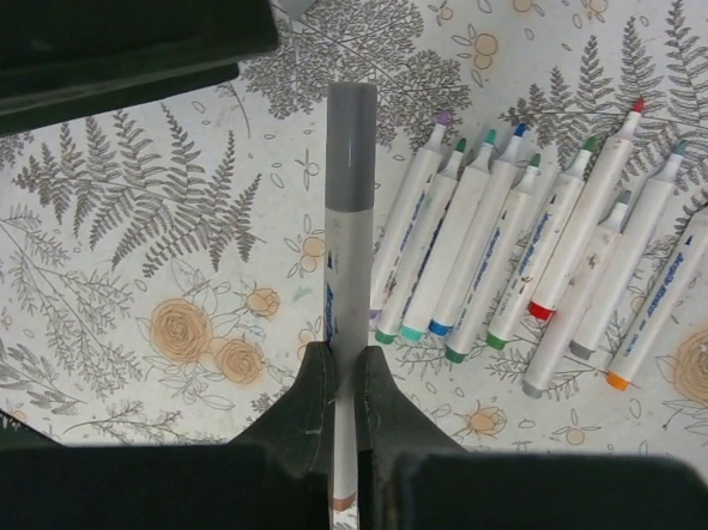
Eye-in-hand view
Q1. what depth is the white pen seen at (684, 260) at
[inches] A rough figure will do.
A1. 9 in

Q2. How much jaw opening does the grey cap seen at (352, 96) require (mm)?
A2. 12 mm

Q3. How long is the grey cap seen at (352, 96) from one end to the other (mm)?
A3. 30 mm

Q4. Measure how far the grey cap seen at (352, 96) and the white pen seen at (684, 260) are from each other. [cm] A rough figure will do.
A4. 20 cm

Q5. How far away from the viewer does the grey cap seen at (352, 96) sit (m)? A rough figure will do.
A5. 0.12 m

